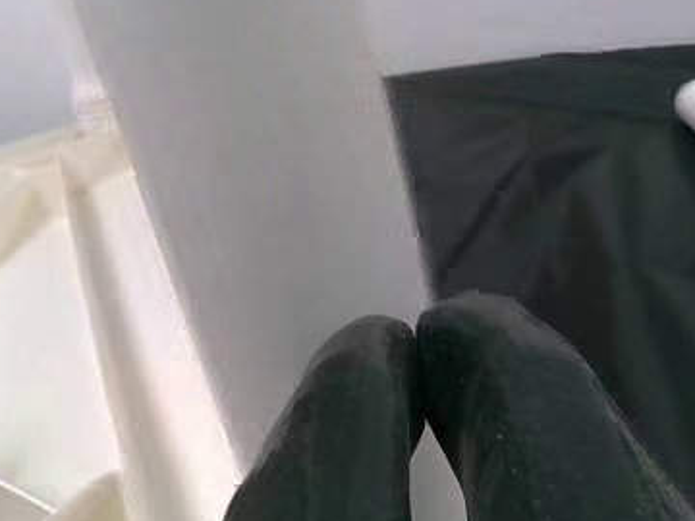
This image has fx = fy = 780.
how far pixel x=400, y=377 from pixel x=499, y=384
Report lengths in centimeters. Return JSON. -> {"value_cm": 1.2}
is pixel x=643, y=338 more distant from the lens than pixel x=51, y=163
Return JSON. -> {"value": false}
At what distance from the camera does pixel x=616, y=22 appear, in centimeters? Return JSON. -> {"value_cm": 51.8}
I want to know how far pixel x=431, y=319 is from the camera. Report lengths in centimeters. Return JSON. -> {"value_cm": 9.3}
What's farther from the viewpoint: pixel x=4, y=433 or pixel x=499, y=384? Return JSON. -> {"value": "pixel x=4, y=433"}
